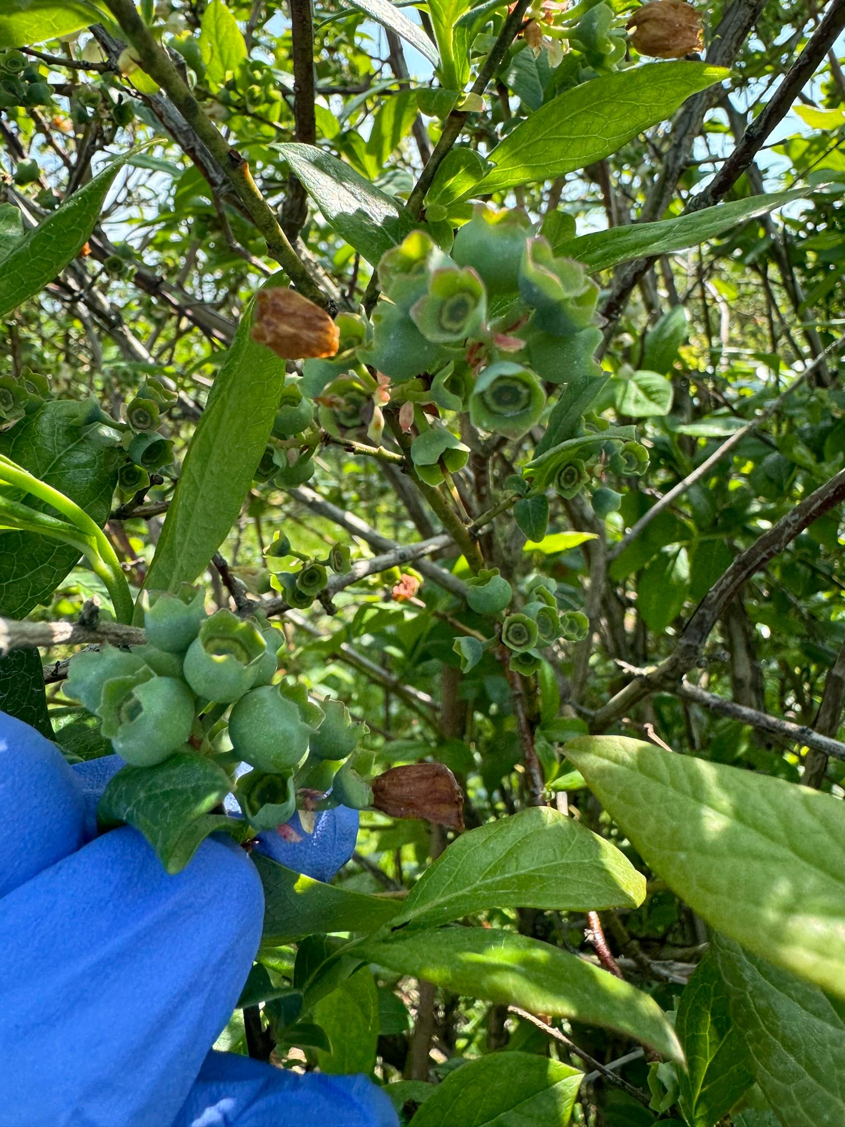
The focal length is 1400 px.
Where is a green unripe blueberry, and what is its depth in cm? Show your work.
Pixel: (273, 727)
Edge pixels: (235, 752), (309, 702)
Span in pixels = sqrt((309 - 235)^2 + (752 - 702)^2) = 89 px
Physical span: about 1.1 cm
Distance = focal length * physical span / span in pixels = 1400 * 1.1 / 89 = 17.3 cm
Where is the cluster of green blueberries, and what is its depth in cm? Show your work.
Pixel: (471, 361)
Edge pixels: (289, 381), (596, 347)
Span in pixels = sqrt((596 - 289)^2 + (381 - 347)^2) = 309 px
Physical span: about 3.8 cm
Distance = focal length * physical span / span in pixels = 1400 * 3.8 / 309 = 17.2 cm
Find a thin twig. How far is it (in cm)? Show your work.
Pixel: (583, 1056)
Edge pixels: (509, 1005), (649, 1102)
Span in pixels = sqrt((649 - 509)^2 + (1102 - 1005)^2) = 170 px
Physical span: about 2.9 cm
Distance = focal length * physical span / span in pixels = 1400 * 2.9 / 170 = 23.9 cm
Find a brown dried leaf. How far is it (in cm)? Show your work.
Pixel: (420, 794)
Edge pixels: (373, 783), (462, 804)
Span in pixels = sqrt((462 - 373)^2 + (804 - 783)^2) = 91 px
Physical span: about 1.3 cm
Distance = focal length * physical span / span in pixels = 1400 * 1.3 / 91 = 20.0 cm
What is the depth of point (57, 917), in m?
0.165
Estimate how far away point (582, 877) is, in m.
0.189
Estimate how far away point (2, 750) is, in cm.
17.3
